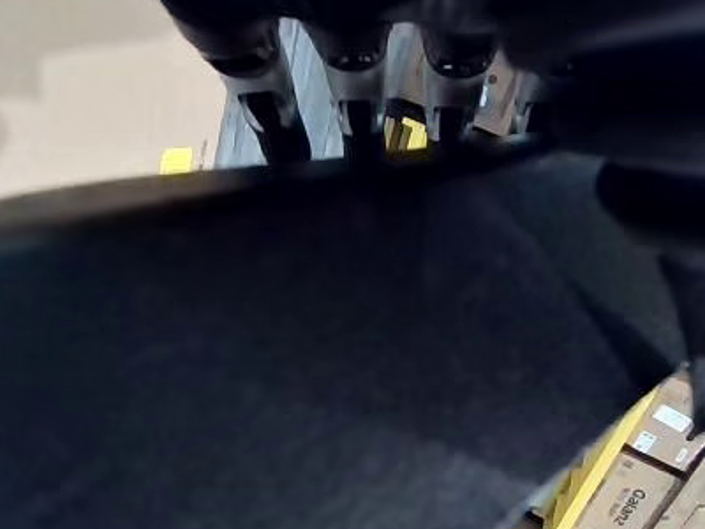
Check whether the distance from the camera to point (x=453, y=81) is below 8 inches. Reply YES or NO.
Answer: YES
Checking: how far is point (x=51, y=16) from my camera right now?
Answer: 12.9 inches
Tell me the distance from the viewpoint to point (x=11, y=233).
Answer: 3.6 inches
Tell me the distance from the viewpoint to point (x=691, y=133).
Answer: 3.6 inches
Estimate the distance that separates point (x=11, y=233) and point (x=453, y=81).
Answer: 3.7 inches
From where this photo was taken, how far away is point (x=263, y=422)?
Answer: 4.1 inches
Point (x=152, y=353) — depth?
Answer: 3.5 inches
Please compute the straight-line distance between point (x=263, y=422) and point (x=691, y=133).
Answer: 3.6 inches
